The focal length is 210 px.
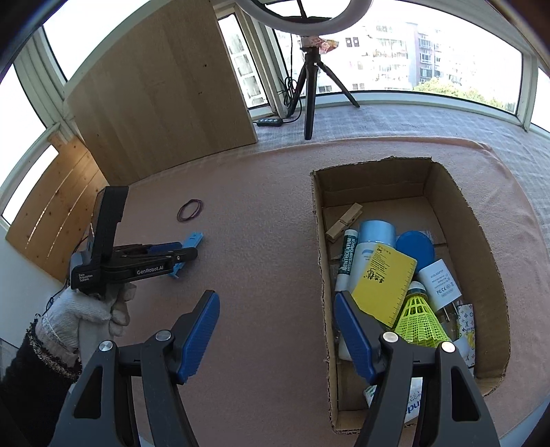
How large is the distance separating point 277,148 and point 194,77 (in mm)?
244

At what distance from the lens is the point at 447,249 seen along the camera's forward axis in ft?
0.634

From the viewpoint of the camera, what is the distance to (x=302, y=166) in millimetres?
342

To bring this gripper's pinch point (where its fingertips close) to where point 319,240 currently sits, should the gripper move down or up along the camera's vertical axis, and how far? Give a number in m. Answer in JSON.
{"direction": "up", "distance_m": 0.034}

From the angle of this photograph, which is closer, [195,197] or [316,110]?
[195,197]

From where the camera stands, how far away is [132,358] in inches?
2.36

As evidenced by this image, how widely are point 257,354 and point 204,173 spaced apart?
36.9 cm

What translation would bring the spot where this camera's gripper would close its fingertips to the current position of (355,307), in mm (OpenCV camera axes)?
(37, -4, -37)

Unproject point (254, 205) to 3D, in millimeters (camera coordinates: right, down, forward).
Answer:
(-33, -50, 321)

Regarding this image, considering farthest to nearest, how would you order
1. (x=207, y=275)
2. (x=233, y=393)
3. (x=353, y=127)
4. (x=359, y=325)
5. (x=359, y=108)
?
(x=359, y=108), (x=353, y=127), (x=207, y=275), (x=233, y=393), (x=359, y=325)

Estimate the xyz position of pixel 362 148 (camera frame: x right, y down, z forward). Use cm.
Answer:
(15.3, -16.0, 33.0)

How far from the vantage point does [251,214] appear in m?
0.314

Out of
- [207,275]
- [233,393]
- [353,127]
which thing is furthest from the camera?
[353,127]

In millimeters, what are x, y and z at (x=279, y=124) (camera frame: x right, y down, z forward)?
(8, -268, 450)

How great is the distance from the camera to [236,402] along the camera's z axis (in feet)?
0.573

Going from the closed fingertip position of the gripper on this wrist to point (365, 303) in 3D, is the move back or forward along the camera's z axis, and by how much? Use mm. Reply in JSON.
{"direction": "forward", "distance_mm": 39}

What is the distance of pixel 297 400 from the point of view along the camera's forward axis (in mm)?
164

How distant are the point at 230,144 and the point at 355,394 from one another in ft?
1.623

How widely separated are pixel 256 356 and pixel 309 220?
0.591ft

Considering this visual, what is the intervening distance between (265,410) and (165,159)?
57.1 cm

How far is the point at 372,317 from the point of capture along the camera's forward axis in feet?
0.277

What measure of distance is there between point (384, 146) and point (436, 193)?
0.499 ft

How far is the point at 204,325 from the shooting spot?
0.090 metres

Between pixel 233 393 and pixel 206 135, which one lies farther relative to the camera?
pixel 206 135

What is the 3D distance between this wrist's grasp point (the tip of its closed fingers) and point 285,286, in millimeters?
110

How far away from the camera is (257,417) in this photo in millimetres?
161

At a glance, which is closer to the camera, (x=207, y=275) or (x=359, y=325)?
(x=359, y=325)
